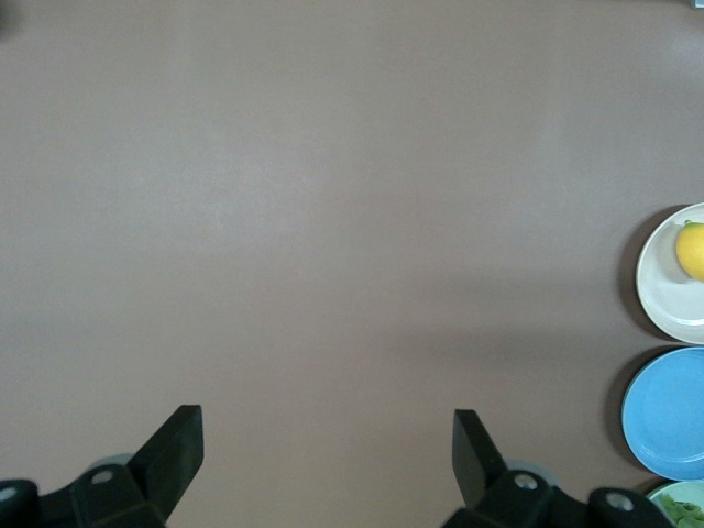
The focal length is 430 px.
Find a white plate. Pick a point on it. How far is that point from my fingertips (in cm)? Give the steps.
Where the fingertips would meet: pixel (328, 429), depth ≈ 16.4 cm
White plate: pixel (660, 290), depth ≈ 59.5 cm
Forward = object depth - fingertip depth = 59.5 - 16.4 = 43.1 cm
Right of the fingertips ≈ 44.0 cm
Down from the fingertips ≈ -3.1 cm
Total distance = sqrt(forward^2 + right^2 + down^2) = sqrt(43.1^2 + 44.0^2 + (-3.1)^2) = 61.7 cm
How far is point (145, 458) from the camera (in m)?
0.117
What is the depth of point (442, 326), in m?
0.606
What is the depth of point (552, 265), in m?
0.601
